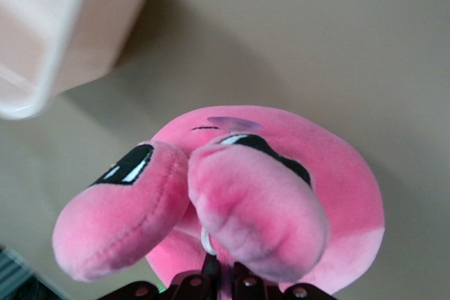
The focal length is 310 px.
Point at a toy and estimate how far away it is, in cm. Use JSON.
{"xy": [254, 187], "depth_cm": 10.5}
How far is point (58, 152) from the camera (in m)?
0.55
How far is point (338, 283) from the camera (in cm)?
15.0
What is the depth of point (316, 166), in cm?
15.0
